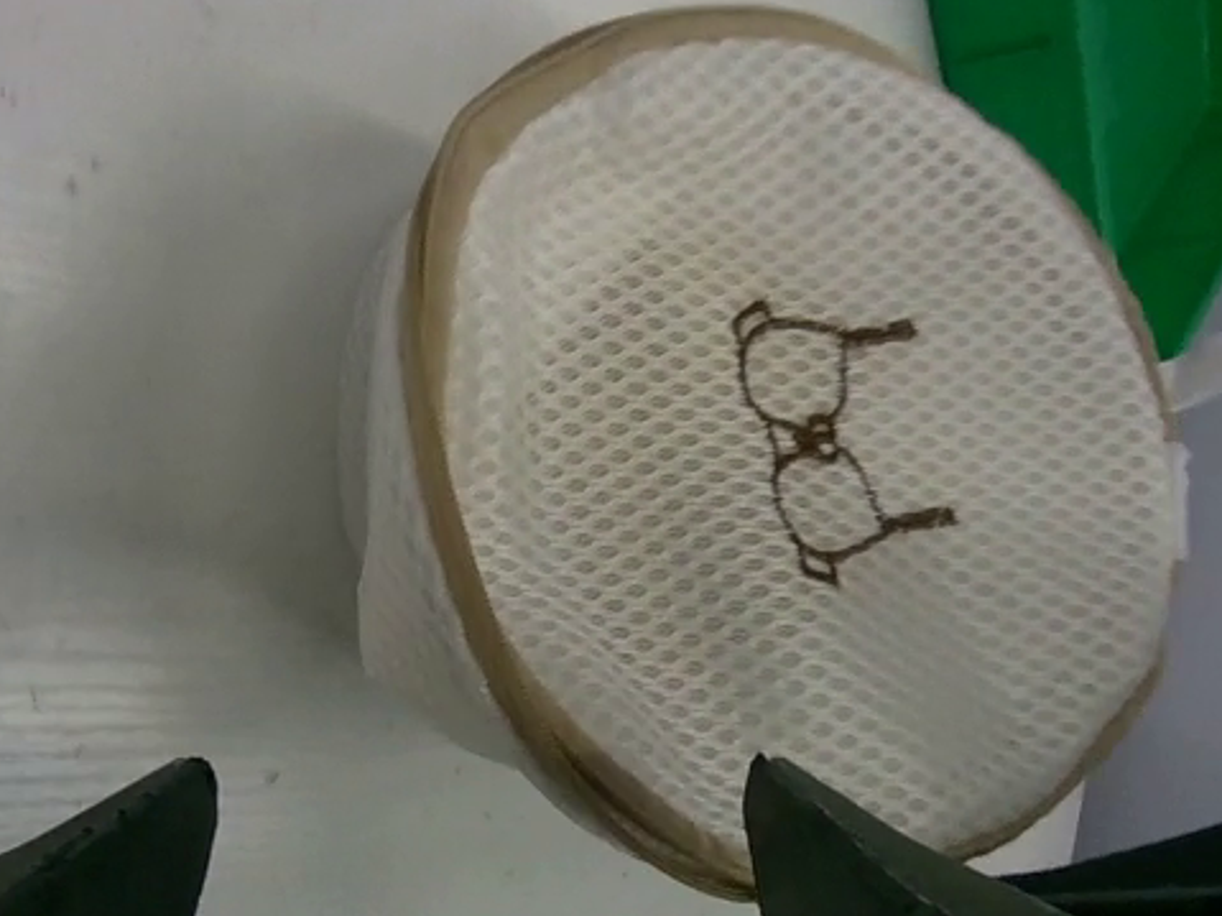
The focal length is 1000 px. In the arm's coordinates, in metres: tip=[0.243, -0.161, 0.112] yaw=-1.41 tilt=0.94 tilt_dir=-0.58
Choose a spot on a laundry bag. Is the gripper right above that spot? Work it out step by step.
Laundry bag: at (761, 419)
Going straight down, the gripper lands at: (182, 640)
Error right in the image: about 0.070 m
Error up in the image: about 0.050 m
Image right, in the arm's axes = (cos(yaw), sin(yaw)) = (cos(-1.41), sin(-1.41)) = (0.160, -0.987)
Image up, in the arm's axes = (-sin(yaw), cos(yaw)) = (0.987, 0.160)
Move = error right * image right + error up * image up = 0.070 * (0.160, -0.987) + 0.050 * (0.987, 0.160) = (0.061, -0.061) m
Target = tip + move = (0.243, -0.161) + (0.061, -0.061) = (0.304, -0.222) m
Length of the move = sqrt(0.061^2 + (-0.061)^2) = 0.086 m
Lined up (within 0.02 m)? 0.086 >= 0.02, so no
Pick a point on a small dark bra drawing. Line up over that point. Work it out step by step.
Small dark bra drawing: at (817, 480)
Going straight down, the gripper lands at: (182, 640)
Error right in the image: about 0.077 m
Error up in the image: about 0.039 m
Image right, in the arm's axes = (cos(yaw), sin(yaw)) = (cos(-1.41), sin(-1.41)) = (0.160, -0.987)
Image up, in the arm's axes = (-sin(yaw), cos(yaw)) = (0.987, 0.160)
Move = error right * image right + error up * image up = 0.077 * (0.160, -0.987) + 0.039 * (0.987, 0.160) = (0.051, -0.070) m
Target = tip + move = (0.243, -0.161) + (0.051, -0.070) = (0.294, -0.231) m
Length of the move = sqrt(0.051^2 + (-0.070)^2) = 0.087 m
Lined up before the move (within 0.02 m)? 0.087 >= 0.02, so no
